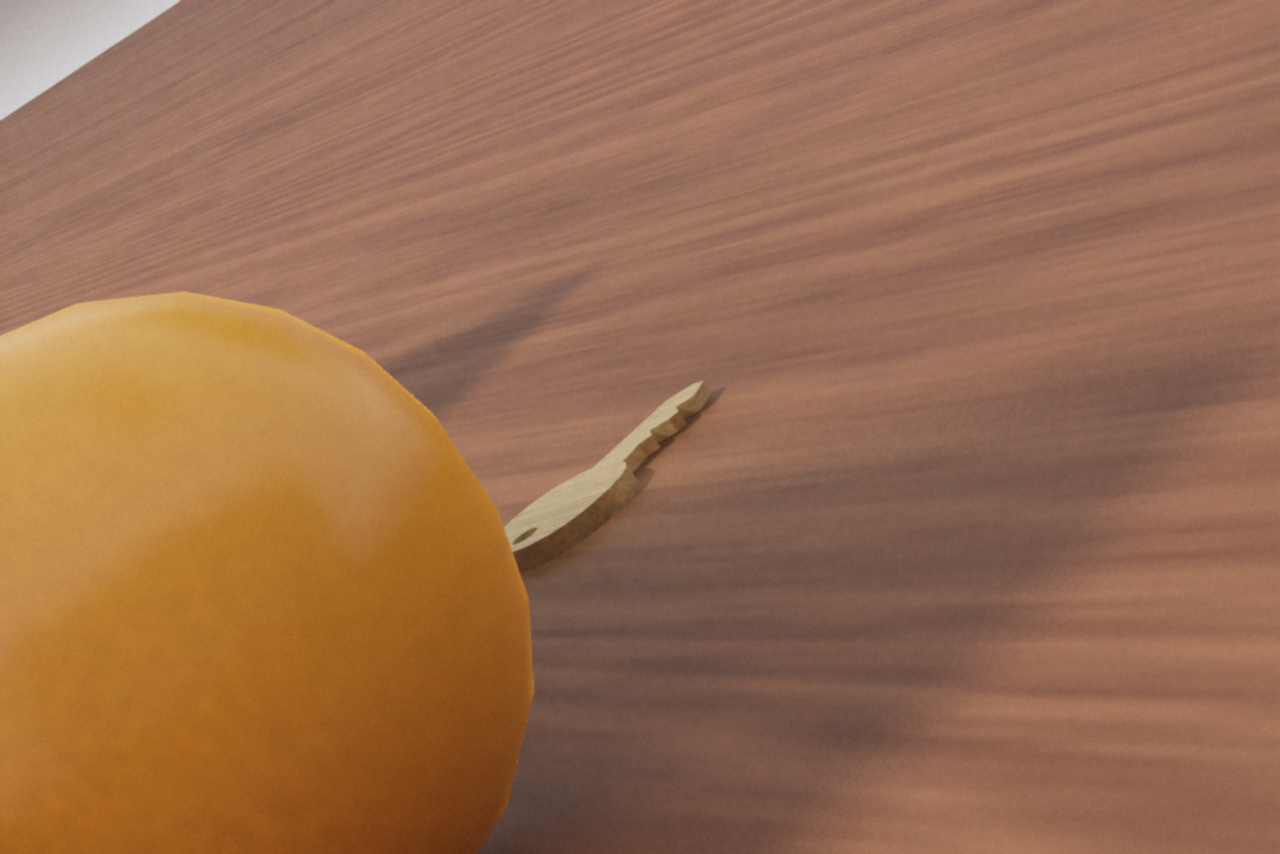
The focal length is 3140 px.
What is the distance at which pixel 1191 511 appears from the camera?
0.288 meters

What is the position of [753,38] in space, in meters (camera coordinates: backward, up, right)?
(-0.744, 0.092, 0.027)

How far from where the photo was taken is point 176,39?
3414 mm

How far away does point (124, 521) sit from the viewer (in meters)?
0.273

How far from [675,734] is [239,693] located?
0.060 metres

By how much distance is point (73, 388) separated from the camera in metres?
0.282

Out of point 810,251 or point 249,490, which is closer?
point 249,490

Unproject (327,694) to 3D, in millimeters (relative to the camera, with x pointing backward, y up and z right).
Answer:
(-275, -23, -27)

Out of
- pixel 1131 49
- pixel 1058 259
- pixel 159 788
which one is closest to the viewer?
pixel 159 788

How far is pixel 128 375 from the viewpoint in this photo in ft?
0.929

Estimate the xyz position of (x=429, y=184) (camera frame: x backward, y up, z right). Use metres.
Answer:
(-0.862, 0.067, -0.058)

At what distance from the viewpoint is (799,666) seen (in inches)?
12.36

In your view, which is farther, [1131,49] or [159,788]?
[1131,49]

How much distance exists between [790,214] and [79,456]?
0.263 meters

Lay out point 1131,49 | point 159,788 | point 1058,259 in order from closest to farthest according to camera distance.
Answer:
point 159,788, point 1058,259, point 1131,49

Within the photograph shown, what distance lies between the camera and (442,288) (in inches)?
26.69

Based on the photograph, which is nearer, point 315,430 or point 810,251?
point 315,430

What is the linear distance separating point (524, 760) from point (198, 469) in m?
0.076

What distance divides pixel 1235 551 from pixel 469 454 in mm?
243

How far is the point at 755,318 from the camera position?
1.540 ft

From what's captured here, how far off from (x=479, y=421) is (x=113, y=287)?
649 millimetres

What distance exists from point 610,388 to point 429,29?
910mm

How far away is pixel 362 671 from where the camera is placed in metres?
0.277
